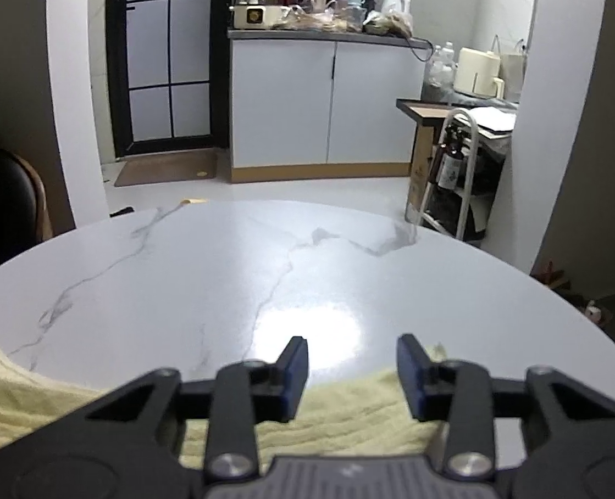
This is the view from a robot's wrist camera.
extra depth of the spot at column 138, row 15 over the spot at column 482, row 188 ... 0.7 m
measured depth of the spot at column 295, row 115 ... 1.9 m
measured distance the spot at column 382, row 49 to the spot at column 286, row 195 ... 0.9 m
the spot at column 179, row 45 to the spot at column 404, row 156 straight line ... 1.4 m
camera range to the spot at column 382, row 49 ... 1.8 m
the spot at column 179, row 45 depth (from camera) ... 2.0 m
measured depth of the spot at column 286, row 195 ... 2.0 m
